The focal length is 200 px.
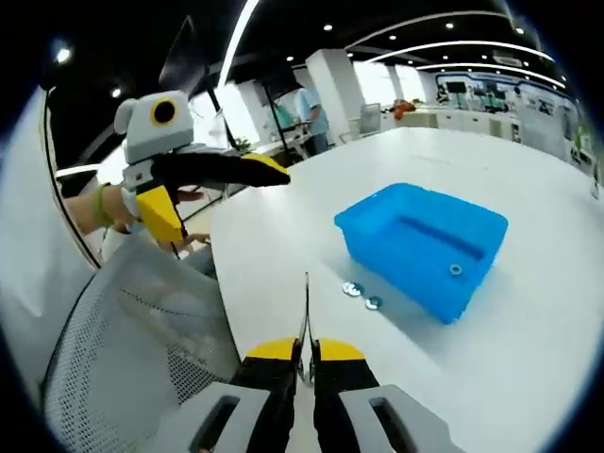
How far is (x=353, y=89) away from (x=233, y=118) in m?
2.423

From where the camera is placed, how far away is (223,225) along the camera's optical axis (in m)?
0.494

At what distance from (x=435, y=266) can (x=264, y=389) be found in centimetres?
19.9

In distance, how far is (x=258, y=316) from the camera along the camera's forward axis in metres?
0.212

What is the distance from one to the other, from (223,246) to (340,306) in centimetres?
29.0

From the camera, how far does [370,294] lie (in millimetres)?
188

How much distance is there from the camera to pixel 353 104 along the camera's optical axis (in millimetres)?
3048

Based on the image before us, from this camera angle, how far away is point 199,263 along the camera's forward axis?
88.1 centimetres

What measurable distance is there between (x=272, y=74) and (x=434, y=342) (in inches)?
81.41

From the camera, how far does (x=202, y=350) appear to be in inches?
6.87

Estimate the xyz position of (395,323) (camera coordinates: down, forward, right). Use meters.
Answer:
(0.073, 0.153, 0.081)

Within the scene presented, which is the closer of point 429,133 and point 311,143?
point 429,133

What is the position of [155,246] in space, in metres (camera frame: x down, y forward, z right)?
(0.009, 0.235, -0.220)

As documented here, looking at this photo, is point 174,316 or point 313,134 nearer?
point 174,316

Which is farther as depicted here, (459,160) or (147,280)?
(459,160)

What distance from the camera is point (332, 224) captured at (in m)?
0.320

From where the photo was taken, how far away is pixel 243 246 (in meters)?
0.358

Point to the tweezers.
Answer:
[307, 307]
